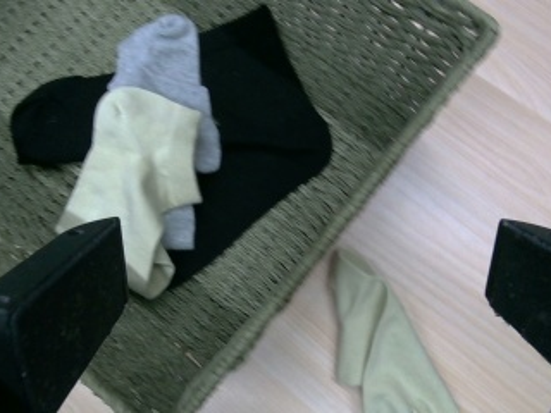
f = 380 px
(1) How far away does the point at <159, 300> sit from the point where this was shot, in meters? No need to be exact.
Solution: 0.28 m.
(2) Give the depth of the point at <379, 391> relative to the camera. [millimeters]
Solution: It's 268 mm away.
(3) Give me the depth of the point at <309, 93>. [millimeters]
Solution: Roughly 304 mm from the viewpoint.
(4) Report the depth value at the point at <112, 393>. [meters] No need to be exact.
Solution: 0.17 m.
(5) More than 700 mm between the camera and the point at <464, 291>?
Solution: no
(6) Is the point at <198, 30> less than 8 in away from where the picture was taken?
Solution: no
